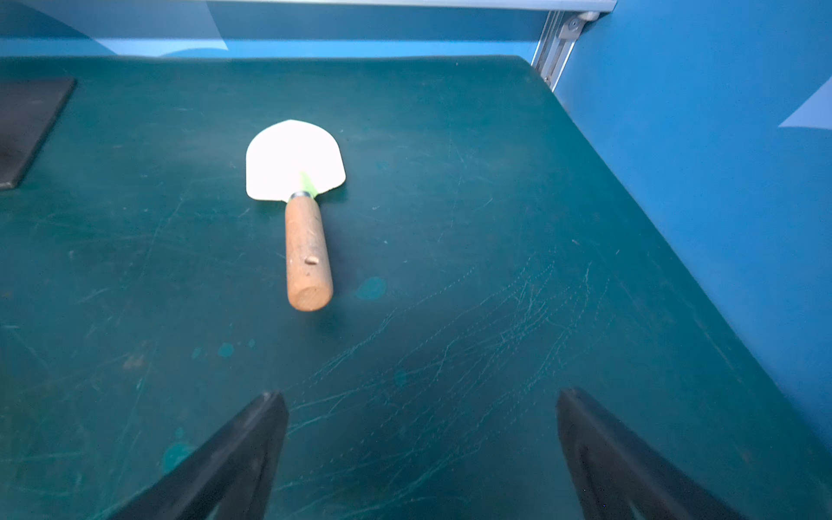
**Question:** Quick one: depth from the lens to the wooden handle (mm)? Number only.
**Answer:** 178

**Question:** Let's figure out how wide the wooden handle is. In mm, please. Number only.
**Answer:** 25

